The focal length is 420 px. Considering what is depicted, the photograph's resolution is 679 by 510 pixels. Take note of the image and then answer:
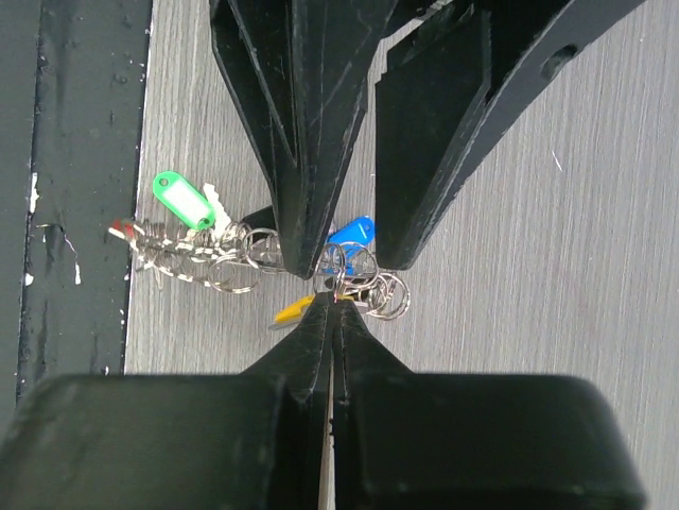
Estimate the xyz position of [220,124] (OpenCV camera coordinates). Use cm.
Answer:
(-8.7, -9.3, 29.6)

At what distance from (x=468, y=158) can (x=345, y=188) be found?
221mm

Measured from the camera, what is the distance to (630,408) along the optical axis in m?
0.47

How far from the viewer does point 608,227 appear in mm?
440

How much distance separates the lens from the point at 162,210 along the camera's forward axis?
287mm

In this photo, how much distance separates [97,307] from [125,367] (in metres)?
0.05

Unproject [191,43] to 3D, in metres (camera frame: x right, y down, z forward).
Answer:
(-0.104, -0.146, 0.285)

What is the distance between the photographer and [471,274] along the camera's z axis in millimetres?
382

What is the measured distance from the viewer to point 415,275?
1.184 ft

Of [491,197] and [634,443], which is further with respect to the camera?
[634,443]

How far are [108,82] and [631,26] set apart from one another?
500 millimetres

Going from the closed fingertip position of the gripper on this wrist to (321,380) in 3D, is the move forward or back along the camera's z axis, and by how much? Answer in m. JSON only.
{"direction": "back", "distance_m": 0.075}

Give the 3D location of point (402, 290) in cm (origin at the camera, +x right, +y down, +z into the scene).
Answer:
(5.2, 3.1, 35.4)

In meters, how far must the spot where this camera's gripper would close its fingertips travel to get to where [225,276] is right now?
0.18

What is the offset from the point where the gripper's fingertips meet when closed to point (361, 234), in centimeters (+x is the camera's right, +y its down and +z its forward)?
(1.9, -3.4, 18.2)

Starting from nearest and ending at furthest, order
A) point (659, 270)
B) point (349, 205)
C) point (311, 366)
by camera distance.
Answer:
point (311, 366) < point (349, 205) < point (659, 270)

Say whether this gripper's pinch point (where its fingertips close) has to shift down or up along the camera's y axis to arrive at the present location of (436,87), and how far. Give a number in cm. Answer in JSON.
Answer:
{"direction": "up", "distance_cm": 6.4}

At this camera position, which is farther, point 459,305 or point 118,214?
point 459,305

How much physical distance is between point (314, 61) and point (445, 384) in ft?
0.22

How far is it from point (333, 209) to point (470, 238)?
0.952 feet

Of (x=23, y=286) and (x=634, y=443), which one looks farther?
(x=634, y=443)

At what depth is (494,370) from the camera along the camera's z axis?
0.40m

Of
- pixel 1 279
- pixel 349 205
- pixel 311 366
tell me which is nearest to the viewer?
pixel 311 366

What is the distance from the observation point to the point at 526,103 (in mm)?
105

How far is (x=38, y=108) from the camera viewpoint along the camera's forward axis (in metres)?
0.26

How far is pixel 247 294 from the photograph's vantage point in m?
0.31

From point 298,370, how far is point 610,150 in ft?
1.56
